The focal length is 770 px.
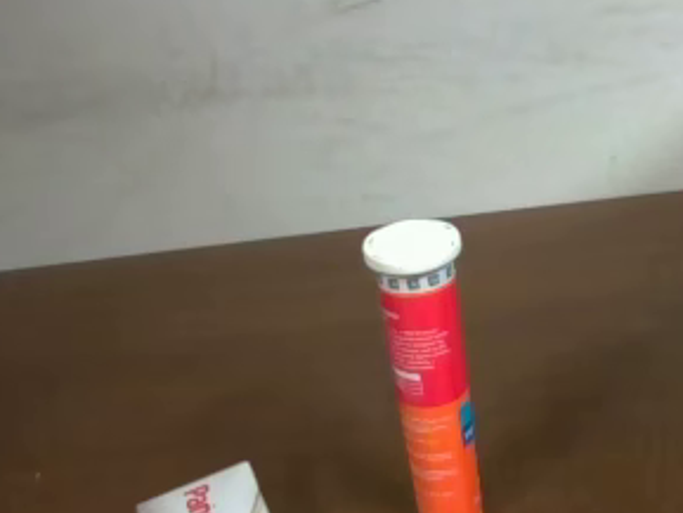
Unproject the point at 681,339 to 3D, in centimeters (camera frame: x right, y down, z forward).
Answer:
(19.5, 4.7, 41.5)

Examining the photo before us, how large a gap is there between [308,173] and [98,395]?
0.247 metres

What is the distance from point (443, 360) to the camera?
0.275 metres

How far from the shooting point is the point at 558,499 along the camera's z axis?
12.80 inches

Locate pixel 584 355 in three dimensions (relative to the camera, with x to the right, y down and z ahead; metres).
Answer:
(0.139, 0.056, 0.419)

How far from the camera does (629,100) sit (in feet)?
1.911

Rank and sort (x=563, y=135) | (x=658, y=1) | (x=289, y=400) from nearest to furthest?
(x=289, y=400), (x=658, y=1), (x=563, y=135)

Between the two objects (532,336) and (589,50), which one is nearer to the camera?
(532,336)

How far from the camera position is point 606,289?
1.578 ft

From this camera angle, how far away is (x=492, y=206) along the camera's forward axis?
0.633m

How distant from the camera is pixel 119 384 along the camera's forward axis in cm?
48.8

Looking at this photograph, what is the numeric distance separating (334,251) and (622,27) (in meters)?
0.276

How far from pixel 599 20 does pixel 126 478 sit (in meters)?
0.445

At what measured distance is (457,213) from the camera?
2.099 ft

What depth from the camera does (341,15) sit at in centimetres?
58.1

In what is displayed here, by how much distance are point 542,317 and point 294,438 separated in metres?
0.171

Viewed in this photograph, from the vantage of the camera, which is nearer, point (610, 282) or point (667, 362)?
point (667, 362)

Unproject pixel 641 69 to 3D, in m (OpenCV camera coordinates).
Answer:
(0.230, -0.143, 0.572)

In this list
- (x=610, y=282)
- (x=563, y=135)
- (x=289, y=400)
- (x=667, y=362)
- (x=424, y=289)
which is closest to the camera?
(x=424, y=289)

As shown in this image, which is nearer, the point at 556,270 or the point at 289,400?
the point at 289,400

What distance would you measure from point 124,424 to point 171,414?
26 mm

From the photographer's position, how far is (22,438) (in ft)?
1.487

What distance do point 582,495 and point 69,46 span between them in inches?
19.40
